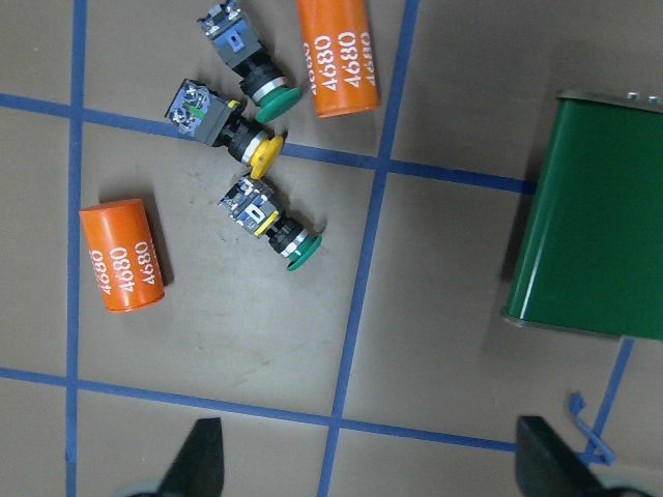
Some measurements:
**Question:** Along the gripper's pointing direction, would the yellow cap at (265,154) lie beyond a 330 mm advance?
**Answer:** no

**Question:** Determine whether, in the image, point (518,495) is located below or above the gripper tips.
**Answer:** below

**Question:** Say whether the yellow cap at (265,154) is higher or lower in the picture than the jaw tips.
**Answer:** higher

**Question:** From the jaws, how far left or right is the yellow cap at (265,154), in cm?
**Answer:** 6.1 cm left

